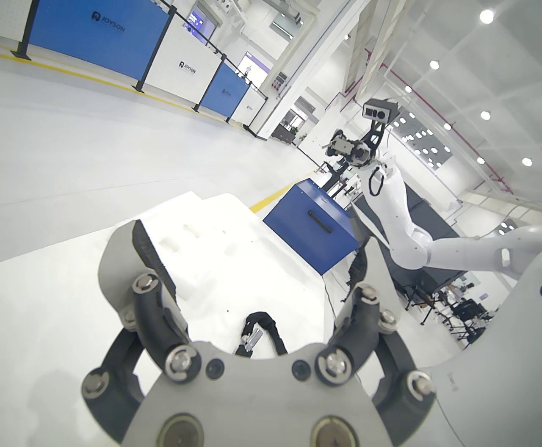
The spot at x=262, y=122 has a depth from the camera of 6.05 meters.
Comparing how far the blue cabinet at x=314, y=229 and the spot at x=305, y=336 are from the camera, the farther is the blue cabinet at x=314, y=229.
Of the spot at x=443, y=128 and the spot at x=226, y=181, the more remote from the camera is the spot at x=443, y=128.
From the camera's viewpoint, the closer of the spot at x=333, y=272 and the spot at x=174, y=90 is the spot at x=333, y=272.
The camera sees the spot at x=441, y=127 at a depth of 6.18 meters.
